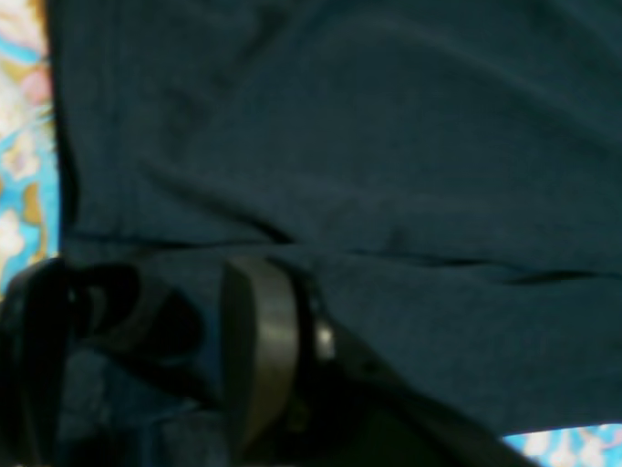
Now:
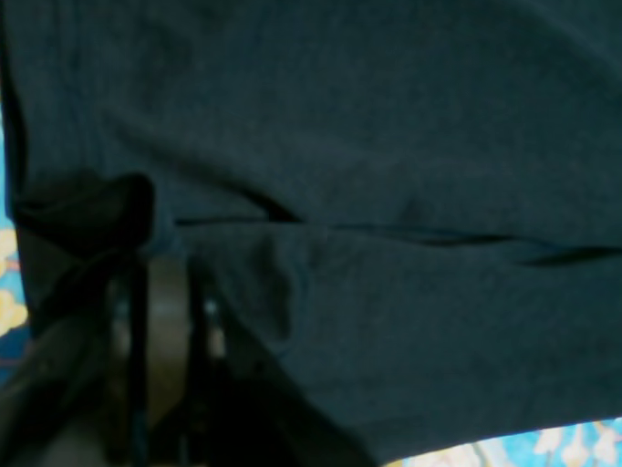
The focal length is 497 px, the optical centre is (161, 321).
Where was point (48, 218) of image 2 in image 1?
[94, 243]
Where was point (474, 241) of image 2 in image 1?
[454, 264]
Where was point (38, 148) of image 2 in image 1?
[85, 188]
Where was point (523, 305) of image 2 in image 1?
[502, 319]
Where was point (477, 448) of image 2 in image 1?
hidden
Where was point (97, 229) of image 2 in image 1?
[130, 252]
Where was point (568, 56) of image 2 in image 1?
[533, 107]
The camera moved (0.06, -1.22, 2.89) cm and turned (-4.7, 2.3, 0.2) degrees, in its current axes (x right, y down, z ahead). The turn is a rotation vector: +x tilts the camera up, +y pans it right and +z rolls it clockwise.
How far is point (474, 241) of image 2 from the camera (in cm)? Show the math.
Match in image 1: (454, 264)
Lens distortion: small
With the camera's turn undone = (454, 264) rotated by (4.7, -2.3, -0.2) degrees = (431, 223)
Shift in x = 431 − 474 = -43 px
Pixels from centre = 431 − 161 = 270 px
Depth = (focal length × move right − pixels from centre × move ahead) / shift = (497 × 0.06 − 270 × 2.89) / (-43) = (29.82 − 780.3) / (-43) = -750.48 / (-43) = 17.5 cm
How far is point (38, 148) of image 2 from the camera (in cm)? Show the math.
Match in image 1: (85, 188)
Lens distortion: small
With the camera's turn undone = (85, 188) rotated by (4.7, -2.3, -0.2) degrees = (62, 142)
Shift in x = 62 − 38 = 24 px
Pixels from centre = 62 − 161 = -99 px
Depth = (focal length × move right − pixels from centre × move ahead) / shift = (497 × 0.06 − (-99) × 2.89) / 24 = (29.82 − (-286.11)) / 24 = 315.93 / 24 = 13.2 cm
